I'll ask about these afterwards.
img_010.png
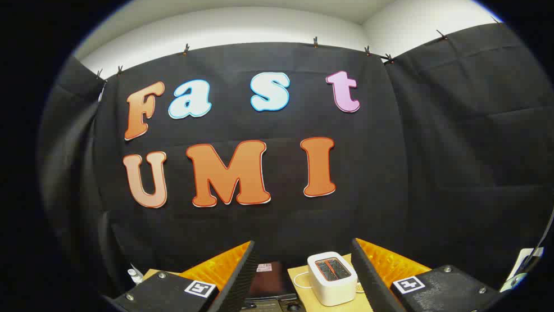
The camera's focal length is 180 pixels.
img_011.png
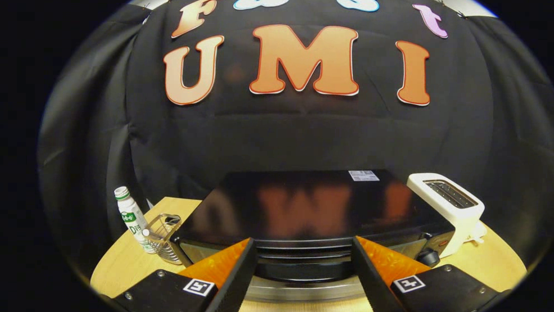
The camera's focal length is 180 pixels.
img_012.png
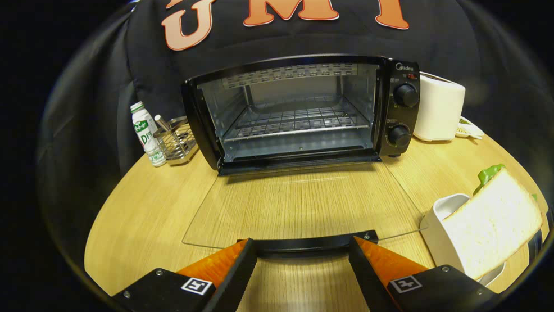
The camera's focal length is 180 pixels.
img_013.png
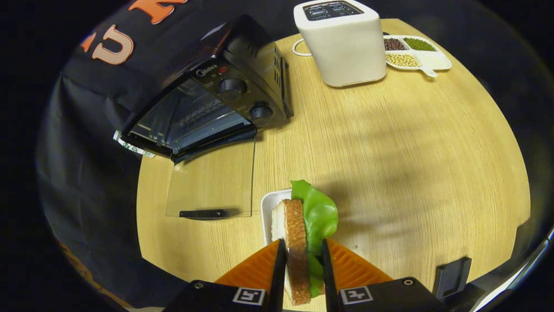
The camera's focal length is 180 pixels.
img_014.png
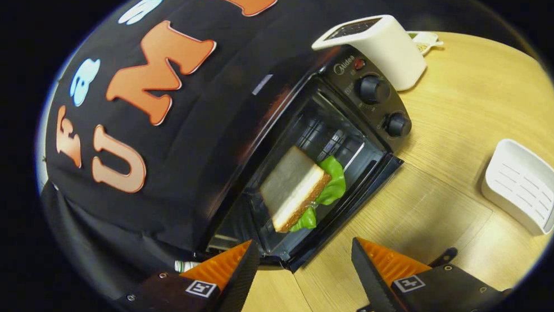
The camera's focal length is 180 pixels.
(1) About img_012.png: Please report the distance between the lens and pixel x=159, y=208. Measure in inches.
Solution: 10.5
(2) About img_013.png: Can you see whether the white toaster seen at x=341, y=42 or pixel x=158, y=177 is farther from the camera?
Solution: pixel x=158, y=177
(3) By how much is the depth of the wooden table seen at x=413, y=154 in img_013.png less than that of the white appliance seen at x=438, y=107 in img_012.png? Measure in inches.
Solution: 1.3
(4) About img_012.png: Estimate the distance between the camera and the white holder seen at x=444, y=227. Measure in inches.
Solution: 4.3
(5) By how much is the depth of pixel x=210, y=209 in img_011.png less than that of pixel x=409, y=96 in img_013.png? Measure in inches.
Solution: 1.9
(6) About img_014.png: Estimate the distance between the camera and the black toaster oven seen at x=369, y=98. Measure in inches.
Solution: 6.1
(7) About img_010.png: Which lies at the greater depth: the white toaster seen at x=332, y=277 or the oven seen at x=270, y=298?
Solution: white toaster
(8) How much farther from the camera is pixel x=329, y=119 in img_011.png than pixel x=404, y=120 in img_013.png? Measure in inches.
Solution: 12.7
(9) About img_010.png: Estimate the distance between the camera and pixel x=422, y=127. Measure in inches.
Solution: 30.0
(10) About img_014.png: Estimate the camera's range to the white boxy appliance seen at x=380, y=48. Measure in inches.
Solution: 8.1
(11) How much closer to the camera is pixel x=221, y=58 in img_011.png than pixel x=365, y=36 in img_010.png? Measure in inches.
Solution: 25.1
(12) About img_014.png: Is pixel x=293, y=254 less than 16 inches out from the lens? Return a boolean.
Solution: true
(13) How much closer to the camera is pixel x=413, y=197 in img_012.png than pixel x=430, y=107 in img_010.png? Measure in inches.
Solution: 19.5
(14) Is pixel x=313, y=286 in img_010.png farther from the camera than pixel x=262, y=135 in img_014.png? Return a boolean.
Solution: true
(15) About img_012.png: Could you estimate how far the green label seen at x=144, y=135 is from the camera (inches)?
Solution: 13.7
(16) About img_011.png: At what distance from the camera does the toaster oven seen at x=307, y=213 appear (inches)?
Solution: 7.4
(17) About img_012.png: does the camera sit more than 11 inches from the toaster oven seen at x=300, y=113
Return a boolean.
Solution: true
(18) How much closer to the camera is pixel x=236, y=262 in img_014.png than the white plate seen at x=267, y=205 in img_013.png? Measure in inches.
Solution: 6.2
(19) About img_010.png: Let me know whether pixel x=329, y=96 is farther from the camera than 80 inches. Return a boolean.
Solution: false
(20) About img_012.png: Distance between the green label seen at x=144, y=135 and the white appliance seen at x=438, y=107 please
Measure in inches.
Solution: 25.1
